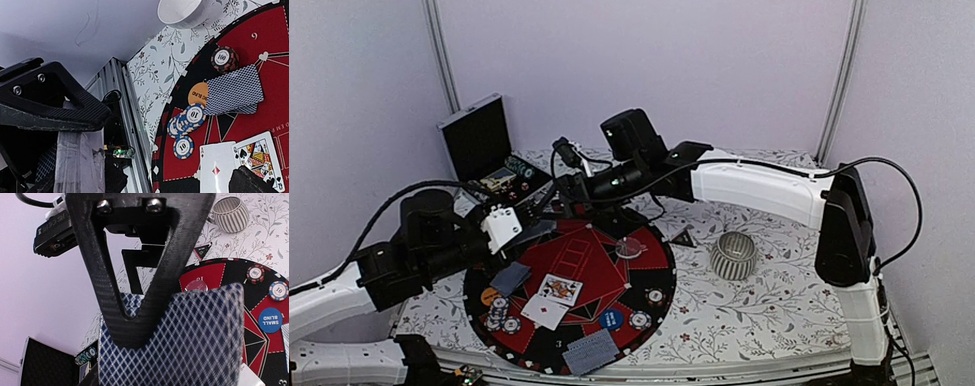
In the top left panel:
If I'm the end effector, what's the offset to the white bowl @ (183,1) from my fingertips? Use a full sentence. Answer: The hand-frame displacement from the fingertips to the white bowl @ (183,1) is 7.8 cm to the right, 3.9 cm up and 38.8 cm forward.
